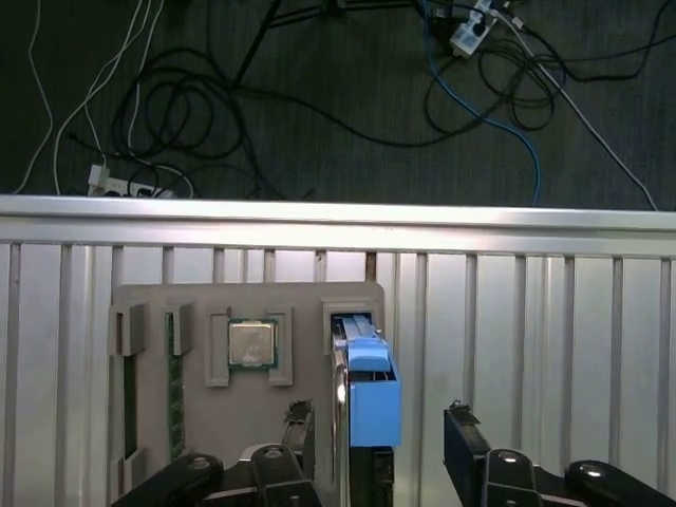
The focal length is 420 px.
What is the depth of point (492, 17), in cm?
113.2
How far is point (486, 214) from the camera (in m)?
0.33
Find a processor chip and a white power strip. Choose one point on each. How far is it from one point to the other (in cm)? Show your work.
Processor chip: pixel (251, 337), depth ≈ 30.6 cm
White power strip: pixel (468, 37), depth ≈ 113.9 cm
Gap in the image plane ≈ 78.9 cm
Depth gap = 113.9 - 30.6 = 83.3 cm
Straight-line distance = √(gap in the image plane² + depth gap²) = √(78.9² + 83.3²) = 114.7 cm
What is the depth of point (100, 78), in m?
1.17
